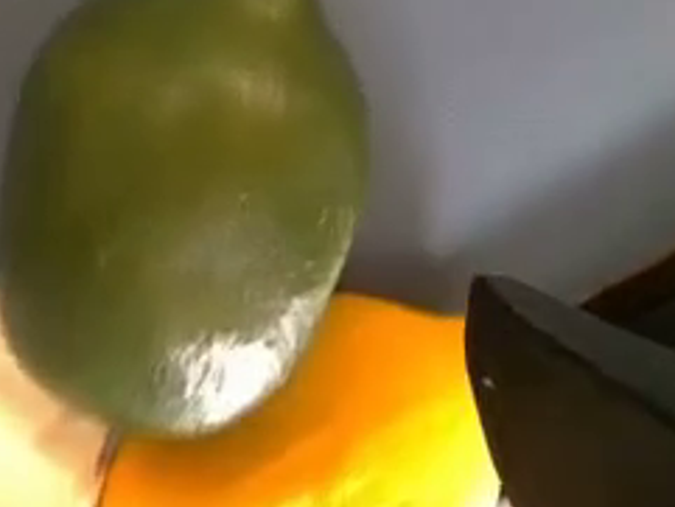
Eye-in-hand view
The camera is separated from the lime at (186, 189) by 10.7 centimetres.
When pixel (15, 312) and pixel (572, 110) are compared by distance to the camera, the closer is pixel (15, 312).
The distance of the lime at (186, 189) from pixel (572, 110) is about 8.2 centimetres.
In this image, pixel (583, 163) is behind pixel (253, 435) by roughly 2.4 centimetres.
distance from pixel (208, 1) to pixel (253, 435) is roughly 7.0 centimetres
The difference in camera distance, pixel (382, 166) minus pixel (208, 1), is 6.0 centimetres.
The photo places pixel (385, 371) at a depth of 14.6 centimetres.
